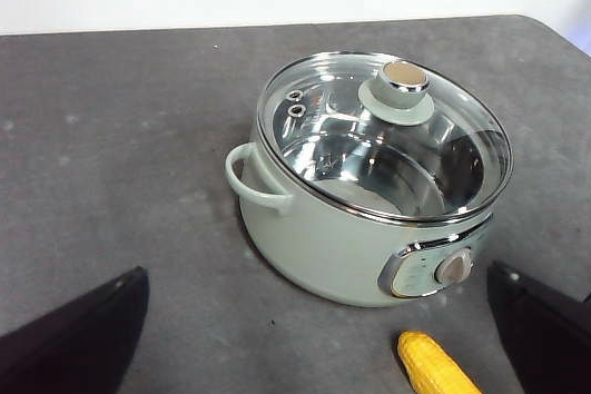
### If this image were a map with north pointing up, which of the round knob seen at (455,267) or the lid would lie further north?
the lid

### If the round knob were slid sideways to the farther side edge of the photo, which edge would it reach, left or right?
left

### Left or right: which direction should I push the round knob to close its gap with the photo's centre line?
left

